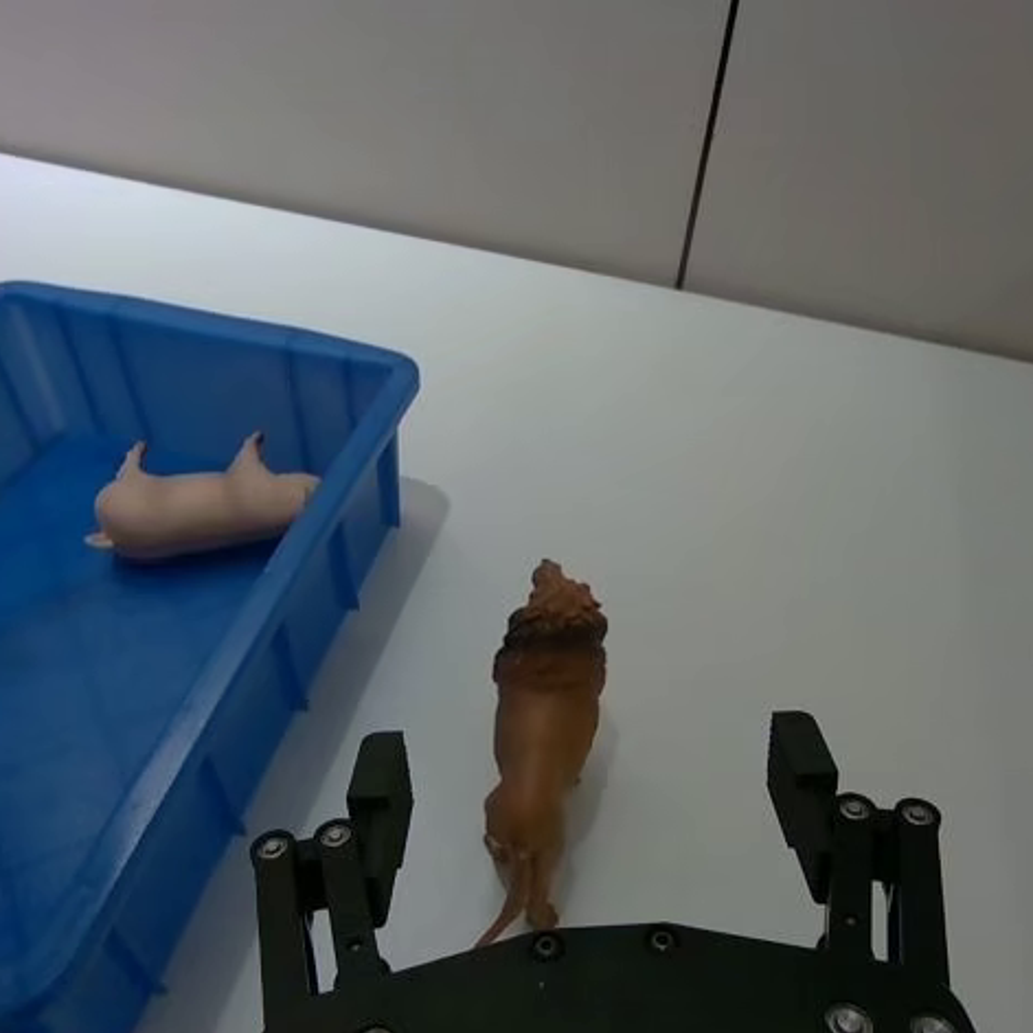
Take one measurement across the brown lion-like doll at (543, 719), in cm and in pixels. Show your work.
Actual size ≈ 9.8 cm
Edge pixels: (519, 917), (562, 569)
Size in the image = sqrt((562 - 519)^2 + (917 - 569)^2) = 351 px
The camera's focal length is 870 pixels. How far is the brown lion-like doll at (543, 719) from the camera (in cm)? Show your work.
Depth = focal length * actual size / size in the image = 870 * 9.8 / 351 = 24.3 cm
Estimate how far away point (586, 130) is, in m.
0.50
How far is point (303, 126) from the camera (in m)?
0.54
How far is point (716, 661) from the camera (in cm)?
33.3
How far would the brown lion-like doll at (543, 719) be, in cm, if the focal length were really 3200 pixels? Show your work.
Depth = focal length * actual size / size in the image = 3200 * 9.8 / 351 = 89.3 cm
